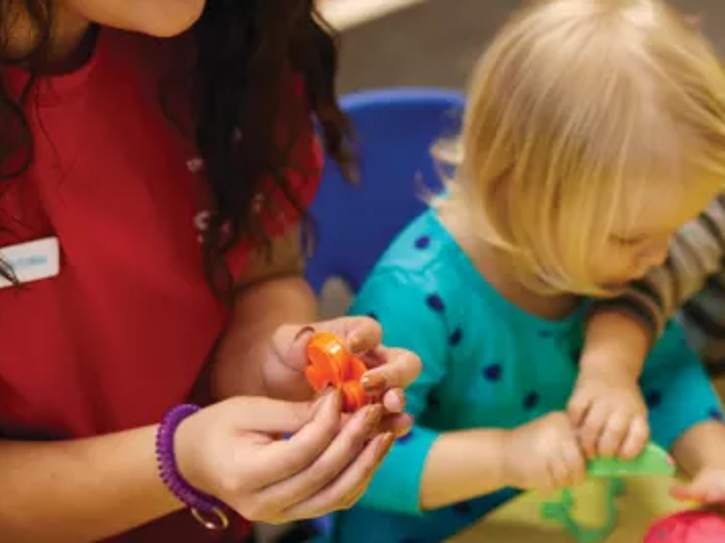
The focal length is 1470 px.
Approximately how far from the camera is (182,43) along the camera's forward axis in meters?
1.14

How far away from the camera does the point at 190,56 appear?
1139 mm

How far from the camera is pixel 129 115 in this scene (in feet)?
3.63

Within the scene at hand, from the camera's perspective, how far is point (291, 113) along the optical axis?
3.90ft

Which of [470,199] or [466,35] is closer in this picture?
[470,199]

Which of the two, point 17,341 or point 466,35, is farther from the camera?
point 466,35

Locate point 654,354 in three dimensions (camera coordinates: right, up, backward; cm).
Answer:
(26, -7, -132)

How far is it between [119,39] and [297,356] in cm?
27

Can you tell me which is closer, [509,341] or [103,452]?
[103,452]

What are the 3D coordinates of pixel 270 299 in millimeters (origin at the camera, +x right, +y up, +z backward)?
(-77, -23, -1232)

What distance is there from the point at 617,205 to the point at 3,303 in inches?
18.4

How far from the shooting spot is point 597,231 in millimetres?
1153

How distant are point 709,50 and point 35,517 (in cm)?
65

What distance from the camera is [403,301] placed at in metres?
1.22

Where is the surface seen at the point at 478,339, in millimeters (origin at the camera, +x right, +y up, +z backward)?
(99, -58, -1249)

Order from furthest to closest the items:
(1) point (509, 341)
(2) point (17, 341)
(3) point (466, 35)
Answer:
(3) point (466, 35) > (1) point (509, 341) > (2) point (17, 341)

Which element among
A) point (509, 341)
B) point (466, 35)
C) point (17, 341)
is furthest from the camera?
point (466, 35)

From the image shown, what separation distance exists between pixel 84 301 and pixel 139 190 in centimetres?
9

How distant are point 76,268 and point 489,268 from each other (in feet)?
1.19

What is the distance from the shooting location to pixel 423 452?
1174 millimetres

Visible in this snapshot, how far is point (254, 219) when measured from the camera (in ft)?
3.86

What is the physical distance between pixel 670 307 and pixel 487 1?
211cm

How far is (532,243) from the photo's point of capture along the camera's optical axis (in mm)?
1187
